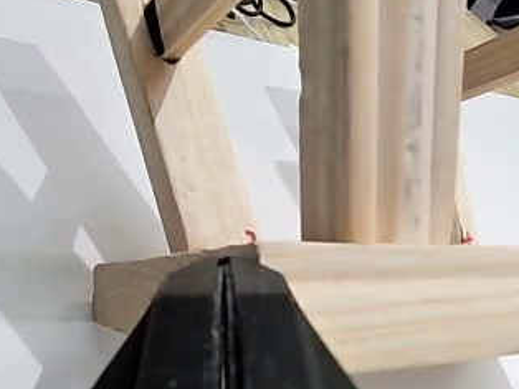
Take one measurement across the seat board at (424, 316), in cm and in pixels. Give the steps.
Real size ~ 2.7 cm
Edges: (424, 364), (426, 247)
Size in the image = sqrt((426 - 424)**2 + (364 - 247)**2) = 117 px
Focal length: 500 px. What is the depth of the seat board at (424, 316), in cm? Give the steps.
Distance = focal length * real size / size in the image = 500 * 2.7 / 117 = 11.5 cm
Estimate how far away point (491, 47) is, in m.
0.249
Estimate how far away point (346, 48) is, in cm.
10.9
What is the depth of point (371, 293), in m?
0.107
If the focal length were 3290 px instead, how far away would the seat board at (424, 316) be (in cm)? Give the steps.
Distance = focal length * real size / size in the image = 3290 * 2.7 / 117 = 75.9 cm
